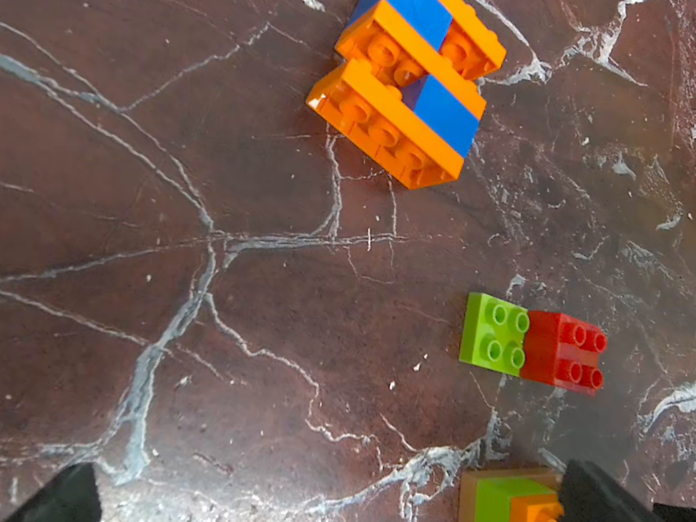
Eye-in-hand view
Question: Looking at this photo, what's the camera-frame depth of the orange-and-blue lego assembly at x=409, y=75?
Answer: roughly 198 mm

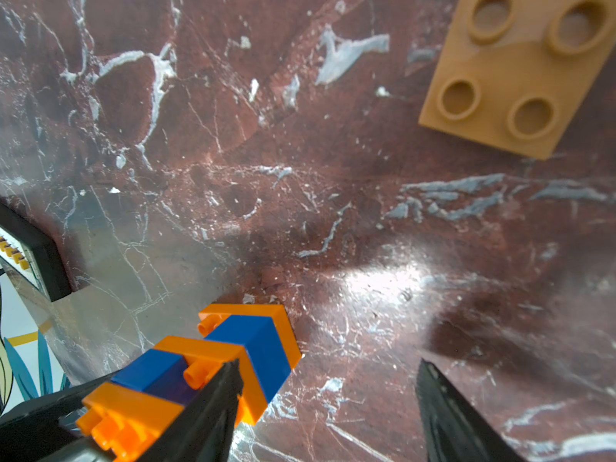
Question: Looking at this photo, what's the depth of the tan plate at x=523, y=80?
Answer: roughly 54 mm

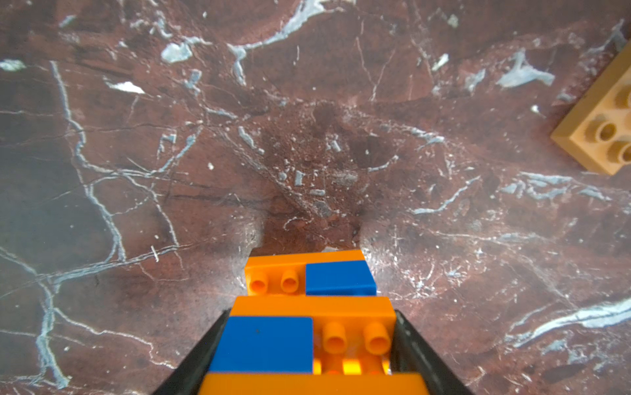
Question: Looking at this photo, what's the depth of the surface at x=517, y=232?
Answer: roughly 124 mm

